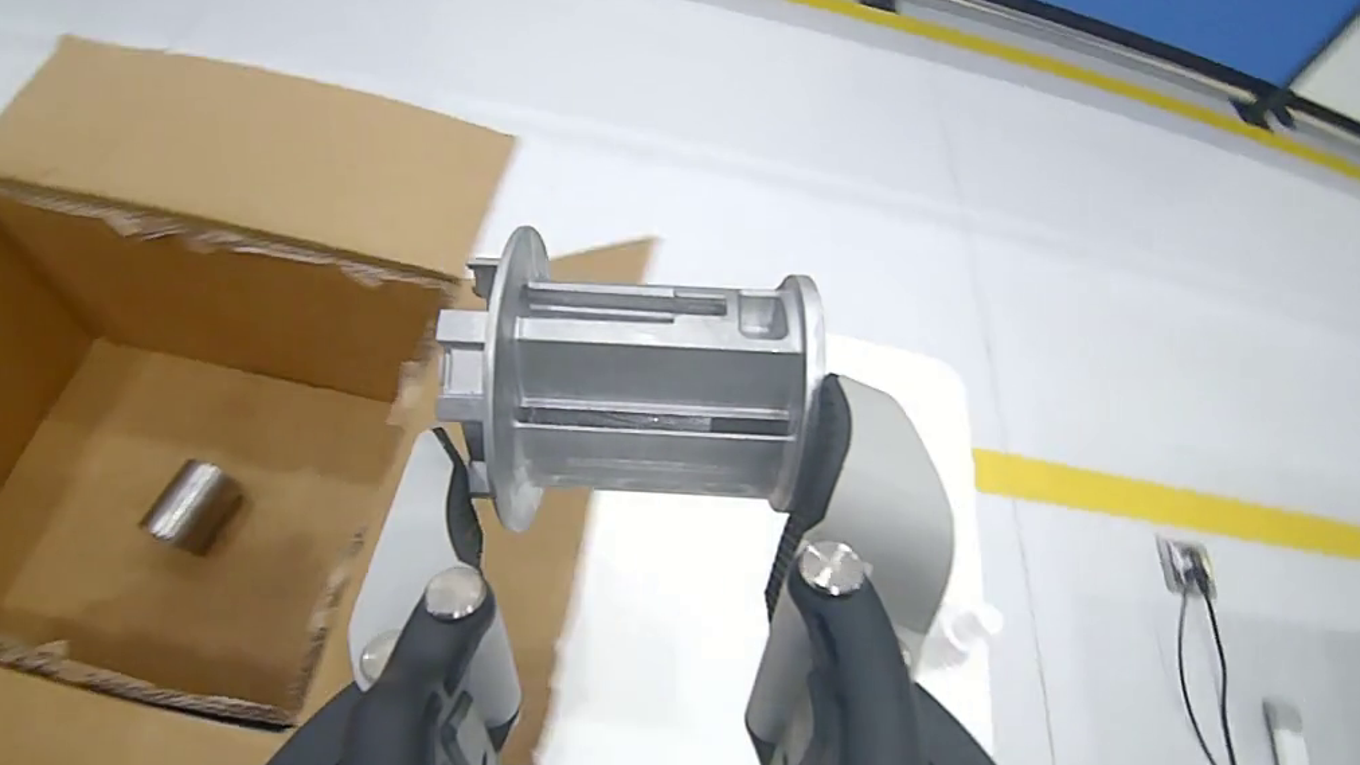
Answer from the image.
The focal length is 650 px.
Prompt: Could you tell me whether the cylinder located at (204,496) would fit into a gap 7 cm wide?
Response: Yep

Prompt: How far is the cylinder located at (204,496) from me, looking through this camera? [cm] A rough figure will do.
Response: 40 cm

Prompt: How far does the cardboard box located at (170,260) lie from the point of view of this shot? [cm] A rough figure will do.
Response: 37 cm

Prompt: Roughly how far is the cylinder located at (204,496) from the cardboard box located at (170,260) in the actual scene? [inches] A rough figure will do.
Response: 6 in

